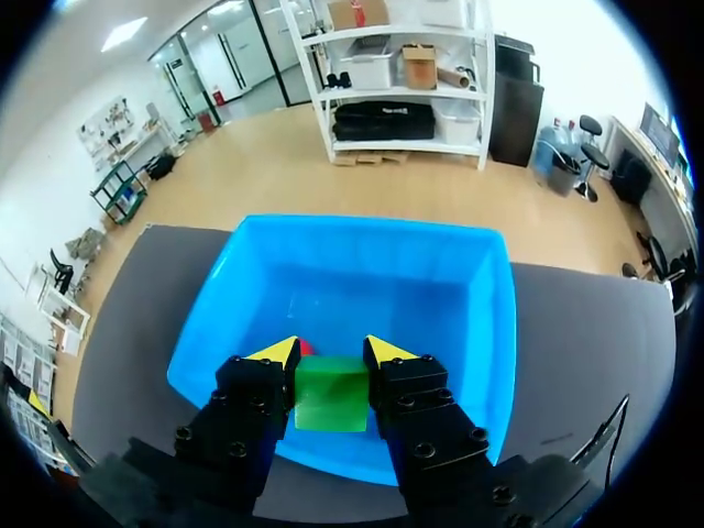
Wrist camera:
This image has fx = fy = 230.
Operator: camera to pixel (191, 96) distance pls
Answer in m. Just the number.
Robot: 2.5
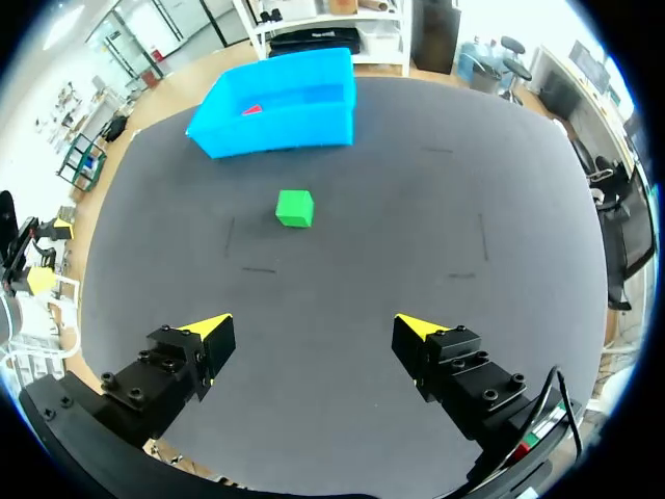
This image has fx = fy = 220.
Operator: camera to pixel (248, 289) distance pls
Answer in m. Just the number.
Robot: 0.2
